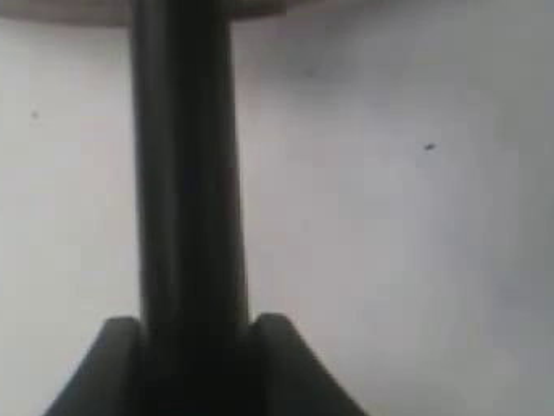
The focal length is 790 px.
[request] how far away is the knife at 184,123 from the camera in this shot
Reply in plain English.
[reply] Its depth is about 9.9cm.
[request] If I'm looking through this camera, how far away is the spot at 443,174? Reply in plain English.
[reply] About 13.7cm.
[request] Does the spot at 94,273 or the spot at 190,244 sit farther from the camera? Reply in plain English.
[reply] The spot at 94,273 is the farther one.
[request] Give me the direct distance from the spot at 480,200 to the knife at 184,123. Reply in plain English.
[reply] Roughly 6.1cm.
